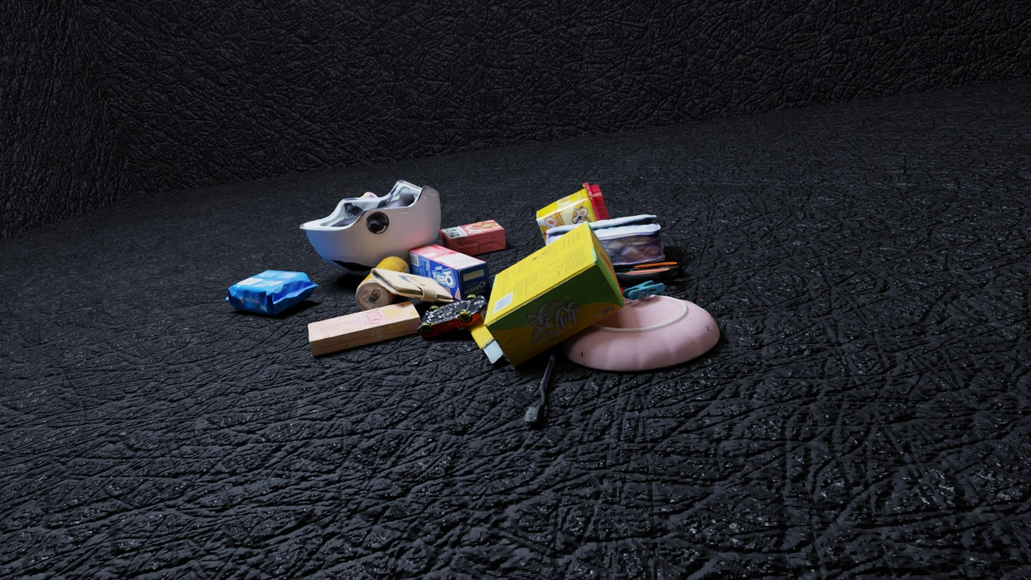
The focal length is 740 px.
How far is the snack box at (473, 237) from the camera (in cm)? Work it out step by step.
Opposite edges: (442, 243), (504, 231)
Real size ≈ 12.7 cm
Apparent size = √((504 − 442)² + (243 − 231)²) = 63 px
Distance from the camera = focal length × real size ÷ apparent size = 740 × 12.7 ÷ 63 = 149.2 cm
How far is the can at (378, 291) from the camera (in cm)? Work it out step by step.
Opposite edges: (406, 261), (361, 310)
Real size ≈ 10.9 cm
Apparent size = √((406 − 361)² + (310 − 261)²) = 67 px
Distance from the camera = focal length × real size ÷ apparent size = 740 × 10.9 ÷ 67 = 120.4 cm
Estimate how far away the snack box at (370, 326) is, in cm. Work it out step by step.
Opposite edges: (308, 340), (419, 315)
Real size ≈ 16.5 cm
Apparent size = √((419 − 308)² + (340 − 315)²) = 114 px
Distance from the camera = focal length × real size ÷ apparent size = 740 × 16.5 ÷ 114 = 107.1 cm
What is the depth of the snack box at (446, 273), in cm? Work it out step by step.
Opposite edges: (409, 258), (488, 286)
Real size ≈ 14.1 cm
Apparent size = √((488 − 409)² + (286 − 258)²) = 84 px
Distance from the camera = focal length × real size ÷ apparent size = 740 × 14.1 ÷ 84 = 124.2 cm
